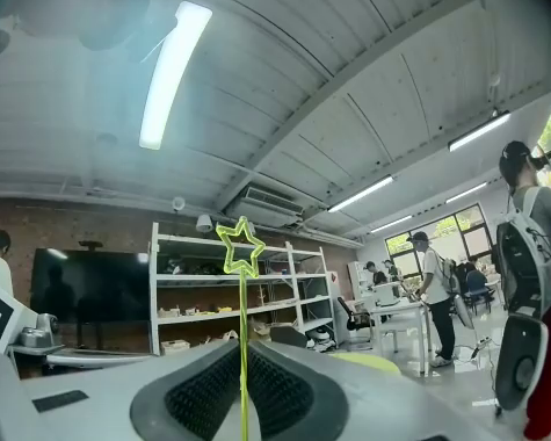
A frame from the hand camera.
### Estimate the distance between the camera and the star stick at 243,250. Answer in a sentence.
The depth of the star stick at 243,250 is 8.2 ft.

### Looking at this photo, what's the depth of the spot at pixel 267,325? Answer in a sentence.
The depth of the spot at pixel 267,325 is 8.2 ft.

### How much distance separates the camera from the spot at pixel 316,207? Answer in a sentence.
The range from the camera to the spot at pixel 316,207 is 13.4 ft.

